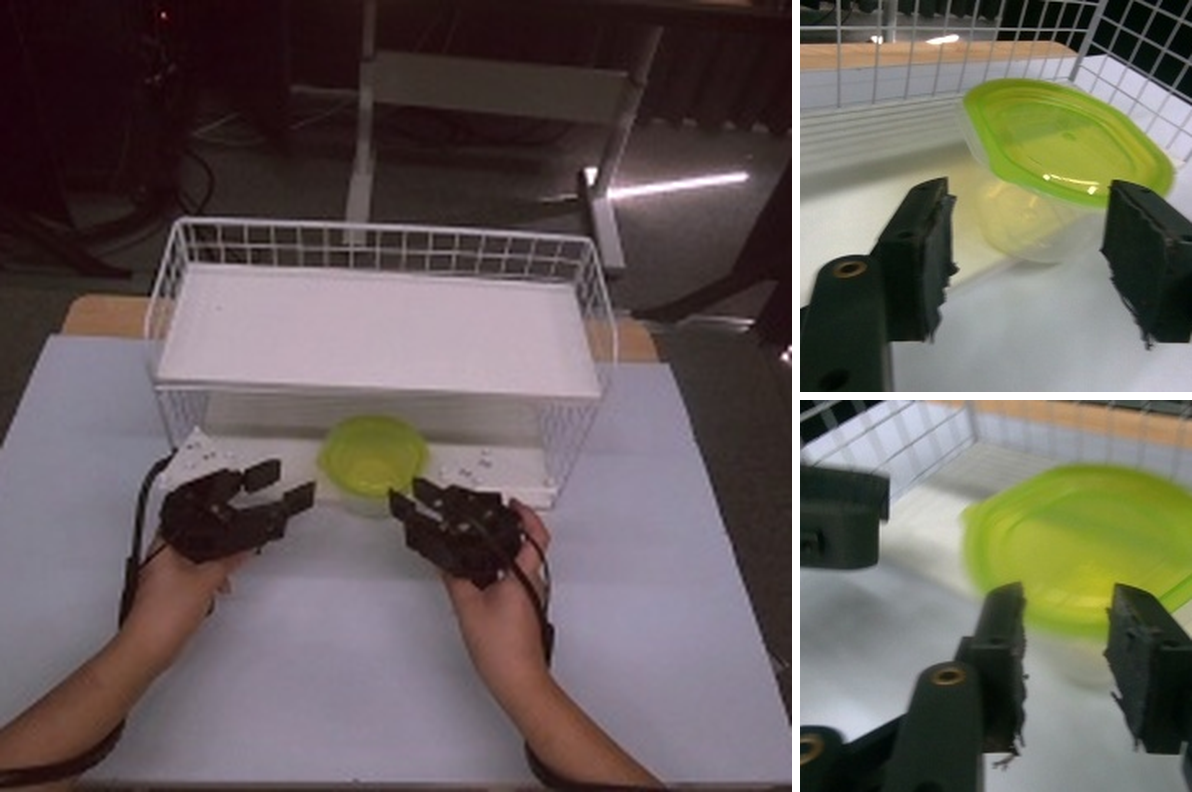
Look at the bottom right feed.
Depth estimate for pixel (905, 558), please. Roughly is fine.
Approximately 267 millimeters.
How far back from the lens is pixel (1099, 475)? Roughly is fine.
Approximately 189 millimeters.
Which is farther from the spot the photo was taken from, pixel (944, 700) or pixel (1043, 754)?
Pixel (1043, 754).
